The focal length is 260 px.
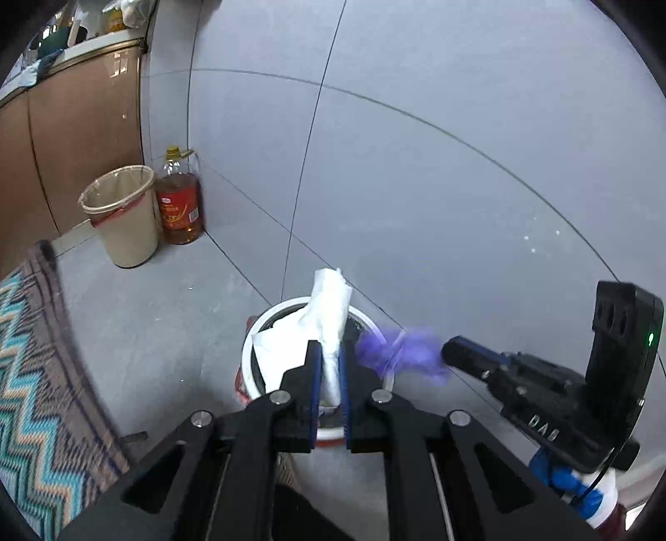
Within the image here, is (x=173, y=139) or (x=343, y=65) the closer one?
(x=343, y=65)

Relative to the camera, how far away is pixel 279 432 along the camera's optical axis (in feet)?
0.218

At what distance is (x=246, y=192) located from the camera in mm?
564

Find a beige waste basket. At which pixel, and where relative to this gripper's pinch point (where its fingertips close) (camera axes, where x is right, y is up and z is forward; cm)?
(121, 217), offset (-59.2, 21.6, 39.9)

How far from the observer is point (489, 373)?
130 mm

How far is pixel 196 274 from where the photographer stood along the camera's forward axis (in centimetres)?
75.3

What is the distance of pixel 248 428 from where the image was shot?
6.2cm

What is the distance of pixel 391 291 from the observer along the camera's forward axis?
1.317ft

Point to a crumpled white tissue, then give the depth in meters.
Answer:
(327, 316), 0.127 meters

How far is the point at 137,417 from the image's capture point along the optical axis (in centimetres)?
42.4

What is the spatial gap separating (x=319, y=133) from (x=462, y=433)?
1.315 feet

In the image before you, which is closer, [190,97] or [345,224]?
[345,224]

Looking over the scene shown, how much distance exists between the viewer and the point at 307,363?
0.333 ft

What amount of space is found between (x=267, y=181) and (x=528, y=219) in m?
0.467

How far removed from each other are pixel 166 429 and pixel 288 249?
1.721ft

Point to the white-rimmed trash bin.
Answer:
[266, 325]

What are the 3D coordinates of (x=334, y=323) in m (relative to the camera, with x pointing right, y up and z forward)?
(0.002, -0.021, 0.126)

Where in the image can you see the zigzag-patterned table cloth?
(29, 382)

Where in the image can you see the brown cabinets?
[62,124]

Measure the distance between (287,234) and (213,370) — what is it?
1.280 feet

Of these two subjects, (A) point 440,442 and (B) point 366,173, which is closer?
(A) point 440,442

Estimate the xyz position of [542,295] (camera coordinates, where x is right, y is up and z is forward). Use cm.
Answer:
(25.4, -1.7, 22.6)

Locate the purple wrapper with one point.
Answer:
(399,352)
